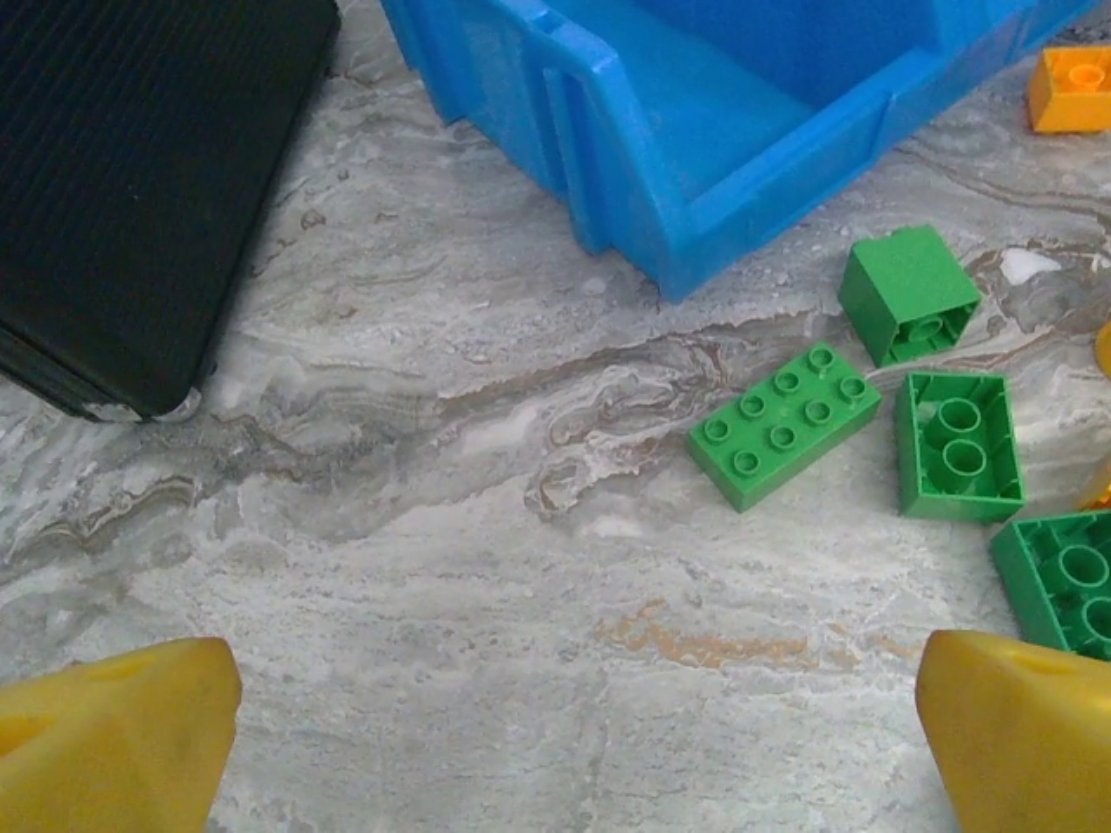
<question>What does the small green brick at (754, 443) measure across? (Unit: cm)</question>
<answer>about 3.5 cm</answer>
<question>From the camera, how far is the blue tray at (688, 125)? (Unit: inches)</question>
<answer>about 13.7 in</answer>
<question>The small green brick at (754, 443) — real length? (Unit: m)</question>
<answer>about 0.065 m</answer>
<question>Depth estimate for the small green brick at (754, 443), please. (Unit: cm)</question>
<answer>about 24.3 cm</answer>
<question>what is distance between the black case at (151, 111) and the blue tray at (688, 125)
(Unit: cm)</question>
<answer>about 24.6 cm</answer>
